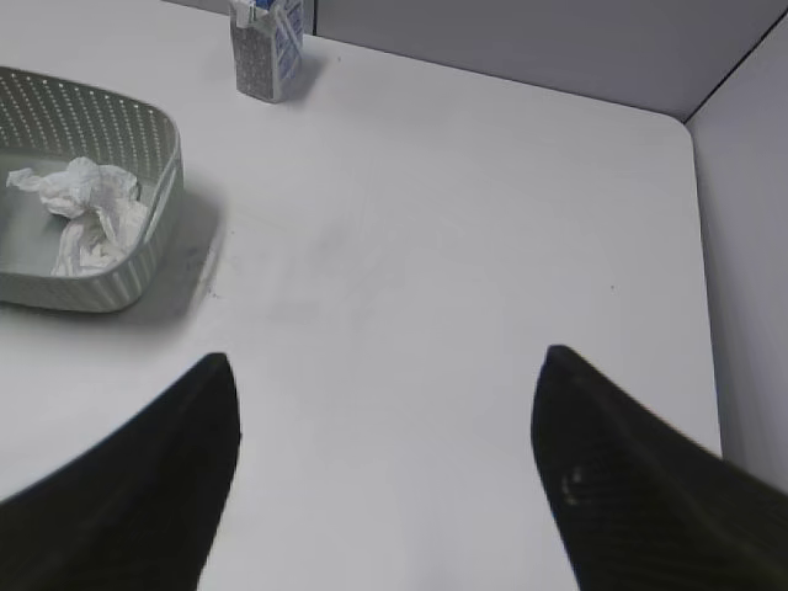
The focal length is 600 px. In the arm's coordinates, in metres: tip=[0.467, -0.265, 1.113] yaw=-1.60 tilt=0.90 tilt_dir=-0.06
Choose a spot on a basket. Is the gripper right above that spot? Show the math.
Basket: pixel (56, 122)
Going straight down, the gripper lands at: (367, 527)
Error right in the image ≈ -0.232 m
Error up in the image ≈ 0.274 m
Image right, in the arm's axes = (cos(yaw), sin(yaw)) = (cos(-1.60), sin(-1.60)) = (-0.029, -1.000)
Image up, in the arm's axes = (-sin(yaw), cos(yaw)) = (1.000, -0.029)
Move = error right * image right + error up * image up = -0.232 * (-0.029, -1.000) + 0.274 * (1.000, -0.029) = (0.281, 0.224) m
Target = tip + move = (0.467, -0.265) + (0.281, 0.224) = (0.748, -0.041) m
Length of the move = sqrt(0.281^2 + 0.224^2) = 0.359 m
Lined up (within 0.02 m)? 0.359 >= 0.02, so no
